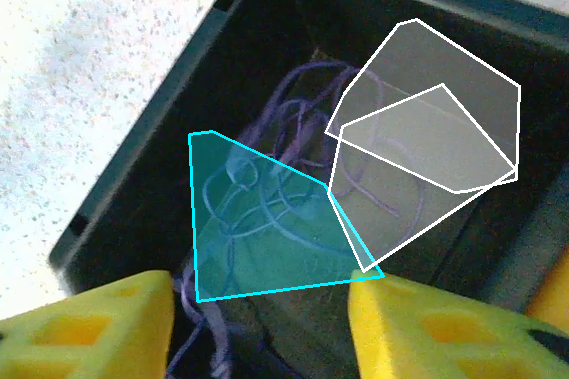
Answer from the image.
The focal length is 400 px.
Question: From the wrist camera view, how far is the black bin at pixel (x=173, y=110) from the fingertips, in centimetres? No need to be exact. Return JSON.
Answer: {"result_cm": 7}

